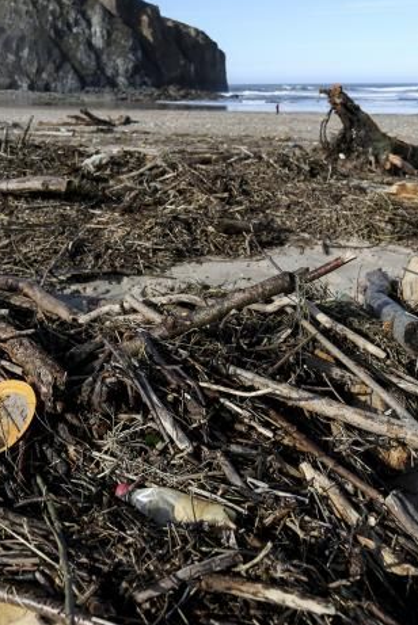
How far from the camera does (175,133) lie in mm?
15020

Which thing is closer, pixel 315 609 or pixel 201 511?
pixel 315 609

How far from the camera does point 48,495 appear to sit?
97.5 inches

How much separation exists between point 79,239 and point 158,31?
217 feet

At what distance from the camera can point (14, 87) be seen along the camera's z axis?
57285 millimetres

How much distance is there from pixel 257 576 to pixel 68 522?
69cm

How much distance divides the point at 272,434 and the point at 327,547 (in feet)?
1.70

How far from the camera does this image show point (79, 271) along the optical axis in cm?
477

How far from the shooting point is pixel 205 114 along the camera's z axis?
24.1 metres

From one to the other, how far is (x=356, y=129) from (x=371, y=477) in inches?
288

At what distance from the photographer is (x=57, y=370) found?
2.89 metres

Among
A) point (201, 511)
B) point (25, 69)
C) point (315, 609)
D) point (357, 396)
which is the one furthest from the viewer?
point (25, 69)

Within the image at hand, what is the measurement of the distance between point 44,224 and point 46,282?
4.61 feet

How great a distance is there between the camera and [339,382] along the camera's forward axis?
127 inches

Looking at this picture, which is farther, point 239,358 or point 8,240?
point 8,240

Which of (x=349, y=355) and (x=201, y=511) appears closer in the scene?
(x=201, y=511)

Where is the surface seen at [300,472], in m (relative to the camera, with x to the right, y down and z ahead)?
(0.36, 0.62, 2.69)

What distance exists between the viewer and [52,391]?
9.31 feet

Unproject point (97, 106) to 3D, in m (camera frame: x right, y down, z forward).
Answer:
(-5.58, -10.28, 32.41)

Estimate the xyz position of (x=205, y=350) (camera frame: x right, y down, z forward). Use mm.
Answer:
(-17, 175, 3175)

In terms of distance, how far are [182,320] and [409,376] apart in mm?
1122

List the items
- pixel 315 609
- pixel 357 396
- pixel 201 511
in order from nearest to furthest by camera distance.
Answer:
pixel 315 609 < pixel 201 511 < pixel 357 396

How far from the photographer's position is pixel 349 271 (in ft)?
16.7
